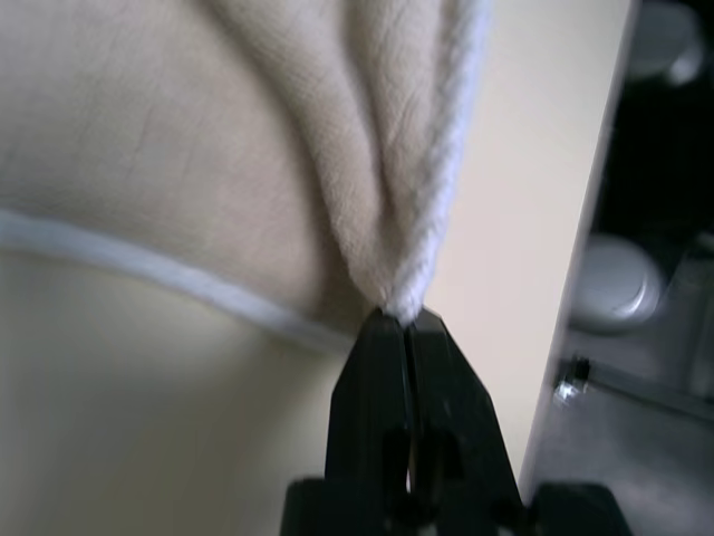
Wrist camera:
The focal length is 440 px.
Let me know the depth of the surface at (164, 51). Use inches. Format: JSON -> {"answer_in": 5.1}
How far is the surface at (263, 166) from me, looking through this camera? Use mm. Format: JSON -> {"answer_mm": 142}
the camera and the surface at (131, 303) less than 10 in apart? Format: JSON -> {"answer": true}
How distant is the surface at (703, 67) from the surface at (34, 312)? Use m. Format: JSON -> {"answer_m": 0.516}
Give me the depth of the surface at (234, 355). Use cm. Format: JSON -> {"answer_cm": 14.0}
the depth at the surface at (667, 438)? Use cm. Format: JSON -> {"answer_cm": 119.4}
